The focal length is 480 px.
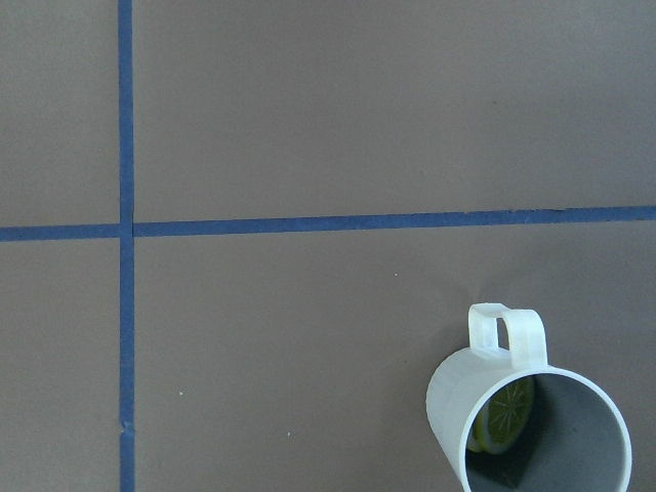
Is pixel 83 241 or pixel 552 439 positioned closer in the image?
pixel 552 439

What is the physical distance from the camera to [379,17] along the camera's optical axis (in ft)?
1.120

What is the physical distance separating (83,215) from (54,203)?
0.022 metres

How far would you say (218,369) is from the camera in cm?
32.9

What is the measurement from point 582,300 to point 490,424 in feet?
0.352

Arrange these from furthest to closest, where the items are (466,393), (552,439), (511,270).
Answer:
(511,270), (552,439), (466,393)

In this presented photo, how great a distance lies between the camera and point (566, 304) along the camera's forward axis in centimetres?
33.0

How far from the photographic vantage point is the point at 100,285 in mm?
332

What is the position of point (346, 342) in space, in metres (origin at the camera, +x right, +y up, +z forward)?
(0.013, -0.065, 0.330)

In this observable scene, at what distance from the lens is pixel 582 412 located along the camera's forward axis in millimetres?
272

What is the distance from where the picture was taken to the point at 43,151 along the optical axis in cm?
33.7

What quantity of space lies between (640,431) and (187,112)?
38.5 centimetres

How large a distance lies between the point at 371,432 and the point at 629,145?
27.0 centimetres

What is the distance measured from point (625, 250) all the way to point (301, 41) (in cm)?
27.1

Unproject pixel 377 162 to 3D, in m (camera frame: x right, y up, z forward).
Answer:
(0.035, 0.061, 0.336)

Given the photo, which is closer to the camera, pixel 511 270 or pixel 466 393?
pixel 466 393

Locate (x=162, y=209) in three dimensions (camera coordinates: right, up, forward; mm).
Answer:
(-117, 28, 335)

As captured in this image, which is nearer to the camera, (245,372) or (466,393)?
(466,393)

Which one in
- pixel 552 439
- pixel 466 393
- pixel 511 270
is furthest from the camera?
pixel 511 270

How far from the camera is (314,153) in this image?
1.103 feet

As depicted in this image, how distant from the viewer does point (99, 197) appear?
1.100 feet

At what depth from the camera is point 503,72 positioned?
339 mm

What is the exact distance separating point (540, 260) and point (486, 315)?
62 mm
